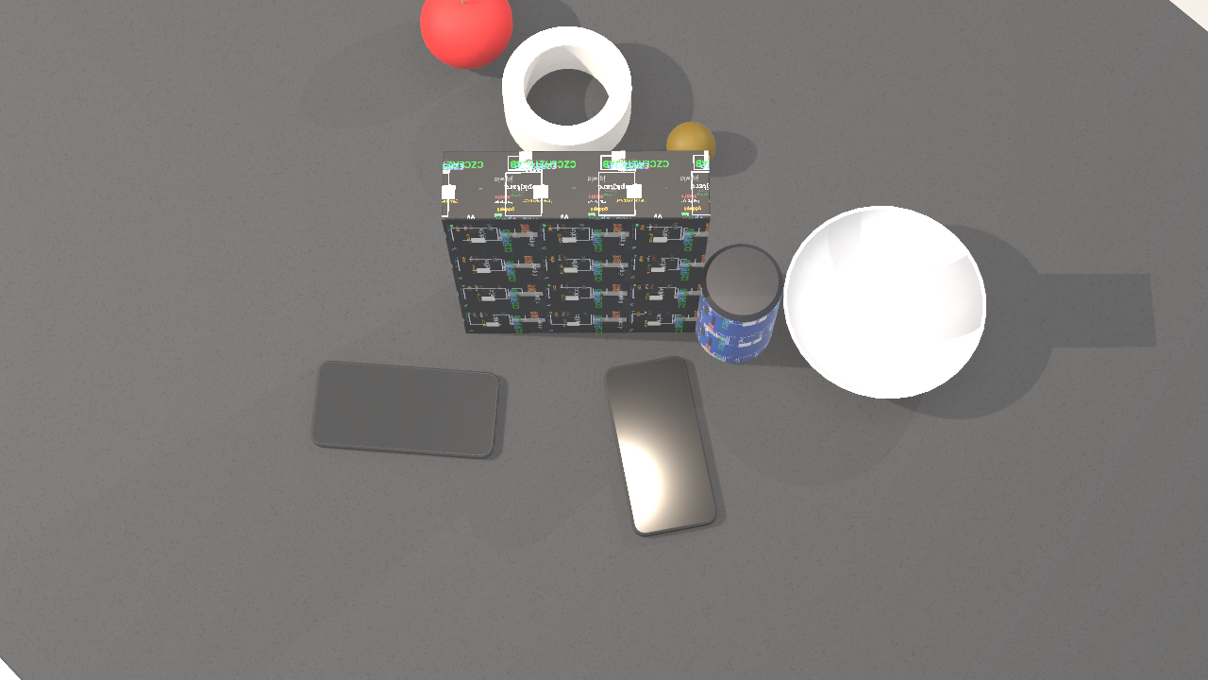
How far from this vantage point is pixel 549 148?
1.77 m

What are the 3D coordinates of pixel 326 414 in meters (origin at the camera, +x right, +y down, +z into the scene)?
(-0.234, 0.062, 1.728)

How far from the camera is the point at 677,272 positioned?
1610 millimetres

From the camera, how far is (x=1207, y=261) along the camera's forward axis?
1777mm

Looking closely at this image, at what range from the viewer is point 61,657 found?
65.96 inches

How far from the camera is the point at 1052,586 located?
1.69m

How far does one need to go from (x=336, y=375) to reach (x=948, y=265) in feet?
1.73

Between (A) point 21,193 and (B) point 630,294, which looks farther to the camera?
(A) point 21,193

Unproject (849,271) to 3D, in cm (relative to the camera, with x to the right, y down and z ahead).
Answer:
(21.2, -5.9, 176.9)

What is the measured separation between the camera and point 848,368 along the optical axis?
68.39 inches

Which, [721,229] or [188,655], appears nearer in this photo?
[188,655]

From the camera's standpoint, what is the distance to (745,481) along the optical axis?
171.9 cm

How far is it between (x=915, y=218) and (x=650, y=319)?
0.792 feet

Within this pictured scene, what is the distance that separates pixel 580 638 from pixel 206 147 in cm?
54.6

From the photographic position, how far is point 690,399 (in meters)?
1.73

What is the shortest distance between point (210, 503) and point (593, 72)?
503mm

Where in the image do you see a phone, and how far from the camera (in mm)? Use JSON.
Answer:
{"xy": [405, 410], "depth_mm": 1729}
